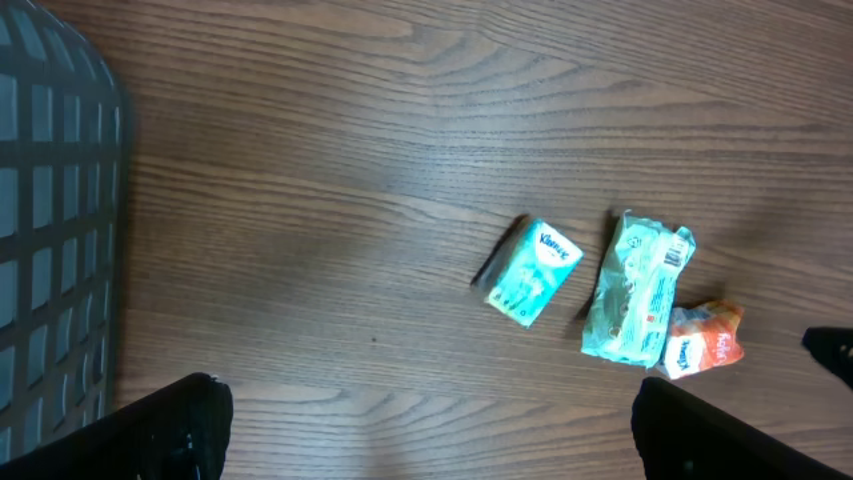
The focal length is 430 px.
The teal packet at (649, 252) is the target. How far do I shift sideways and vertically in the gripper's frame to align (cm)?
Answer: 17.6 cm right and 8.7 cm down
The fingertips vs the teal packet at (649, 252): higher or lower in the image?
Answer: lower
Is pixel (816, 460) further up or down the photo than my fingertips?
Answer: down
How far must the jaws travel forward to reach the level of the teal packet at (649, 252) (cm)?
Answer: 23.3 cm
